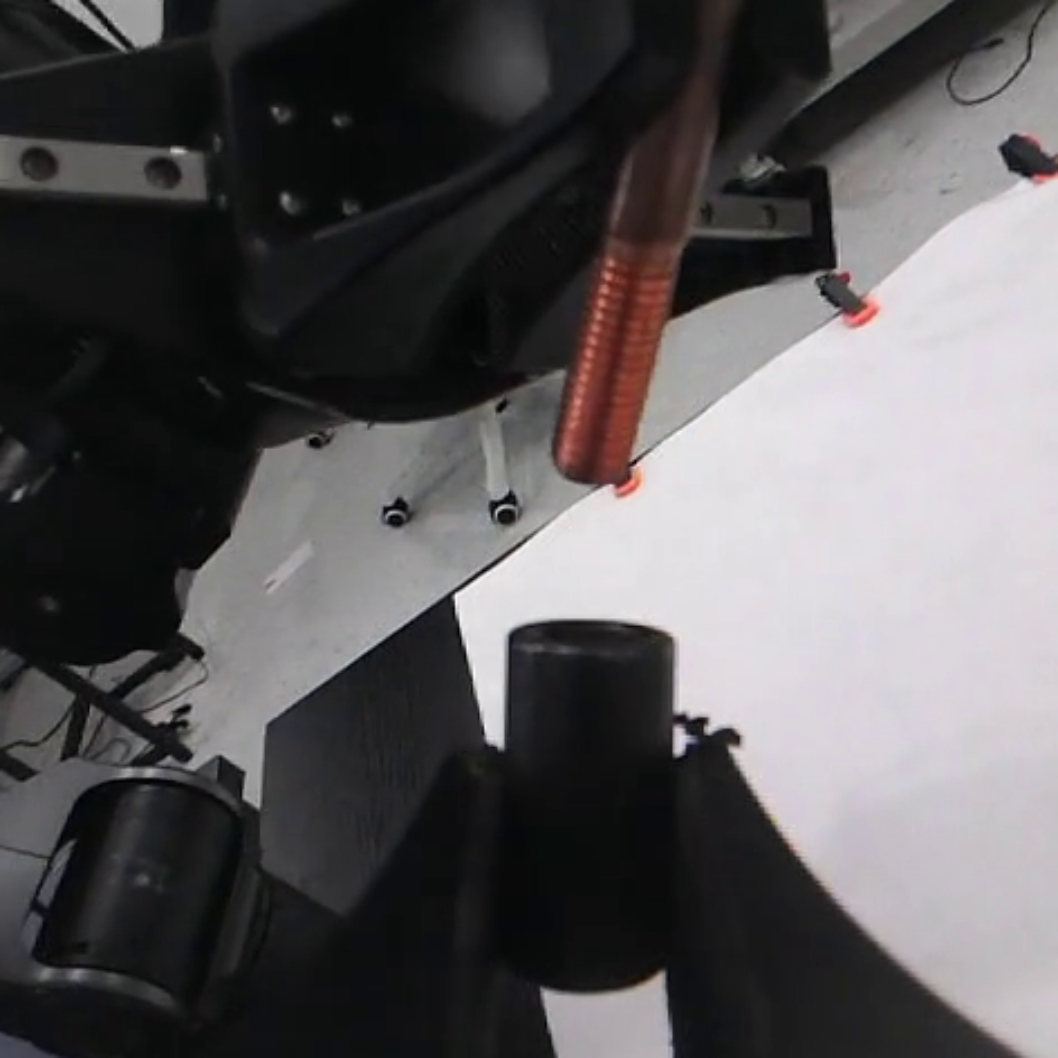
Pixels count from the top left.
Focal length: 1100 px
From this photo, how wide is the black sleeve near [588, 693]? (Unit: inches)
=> 0.6in
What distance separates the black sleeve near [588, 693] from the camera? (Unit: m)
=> 0.104m
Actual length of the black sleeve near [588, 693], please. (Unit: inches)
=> 1.3in
